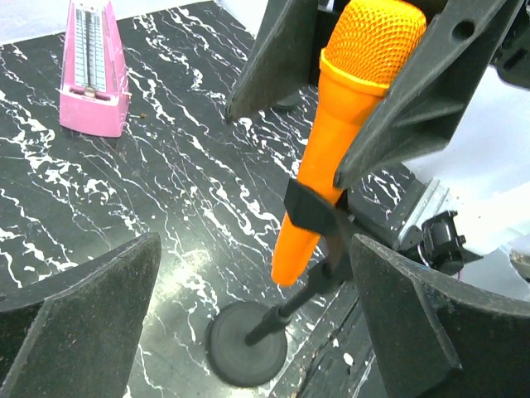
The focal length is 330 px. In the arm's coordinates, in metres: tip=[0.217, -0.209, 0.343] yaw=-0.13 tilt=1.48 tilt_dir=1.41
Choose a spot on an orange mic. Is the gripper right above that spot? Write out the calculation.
Orange mic: at (376, 35)
Going straight down, the gripper lands at: (165, 355)
Error right in the picture ~ 0.032 m
Error up in the picture ~ 0.076 m
Picture right, in the arm's axes = (cos(yaw), sin(yaw)) = (cos(-0.13), sin(-0.13)) = (0.992, -0.130)
Picture up, in the arm's axes = (-sin(yaw), cos(yaw)) = (0.130, 0.992)
Move = error right * picture right + error up * picture up = 0.032 * (0.992, -0.130) + 0.076 * (0.130, 0.992) = (0.042, 0.071) m
New position = tip + move = (0.217, -0.209) + (0.042, 0.071) = (0.259, -0.138) m
Length of the move = sqrt(0.042**2 + 0.071**2) = 0.082 m
Lined up (within 0.02 m)? 0.082 >= 0.02, so no
